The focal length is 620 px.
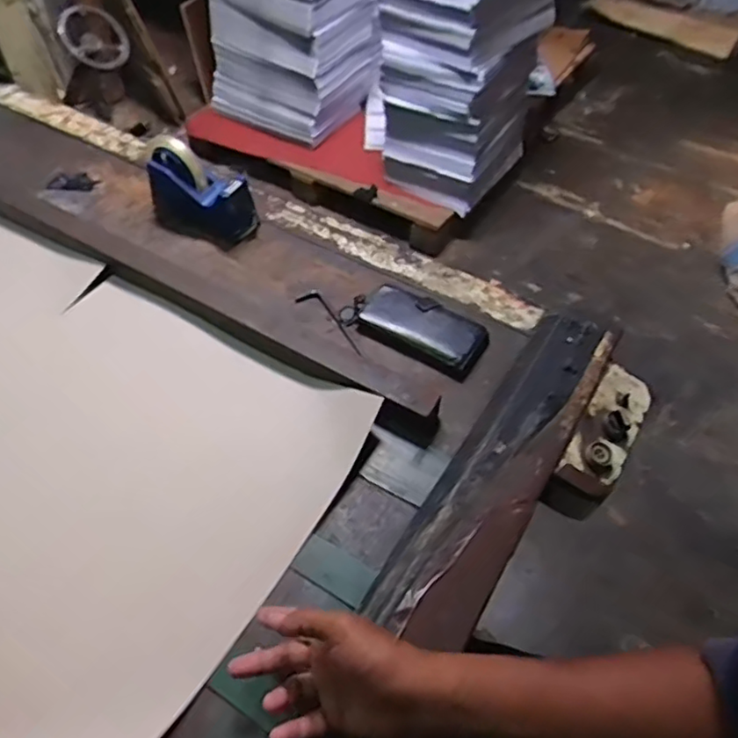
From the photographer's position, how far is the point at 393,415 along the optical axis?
70.0cm

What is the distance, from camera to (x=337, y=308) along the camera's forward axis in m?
0.814

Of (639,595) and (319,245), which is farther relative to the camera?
(639,595)

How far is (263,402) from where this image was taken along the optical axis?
2.368 feet

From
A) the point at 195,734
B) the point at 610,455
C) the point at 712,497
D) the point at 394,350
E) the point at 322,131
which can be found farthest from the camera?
the point at 322,131

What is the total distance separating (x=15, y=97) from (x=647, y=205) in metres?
2.024

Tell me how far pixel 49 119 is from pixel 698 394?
1663mm

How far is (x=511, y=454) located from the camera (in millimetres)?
661

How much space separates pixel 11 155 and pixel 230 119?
140.7 centimetres

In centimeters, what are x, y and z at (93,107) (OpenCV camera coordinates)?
(-108.2, -102.6, 244.2)

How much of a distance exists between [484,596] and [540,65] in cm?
252.2

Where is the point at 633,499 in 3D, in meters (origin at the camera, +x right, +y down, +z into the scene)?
(0.654, 0.322, 1.535)

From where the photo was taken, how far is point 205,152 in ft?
8.093

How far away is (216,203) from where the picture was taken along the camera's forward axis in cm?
87.2

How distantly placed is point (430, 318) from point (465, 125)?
50.79 inches

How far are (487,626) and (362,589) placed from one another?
0.883 metres

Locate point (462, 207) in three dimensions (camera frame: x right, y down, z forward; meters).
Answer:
(0.313, -0.540, 2.082)

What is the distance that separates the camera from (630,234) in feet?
7.141

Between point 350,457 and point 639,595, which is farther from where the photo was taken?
point 639,595

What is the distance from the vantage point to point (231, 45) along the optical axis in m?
2.227

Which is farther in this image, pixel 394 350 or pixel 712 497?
pixel 712 497

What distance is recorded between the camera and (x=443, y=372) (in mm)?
758

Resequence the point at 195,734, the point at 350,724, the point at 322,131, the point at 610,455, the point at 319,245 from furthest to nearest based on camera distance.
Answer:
the point at 322,131 → the point at 319,245 → the point at 610,455 → the point at 195,734 → the point at 350,724
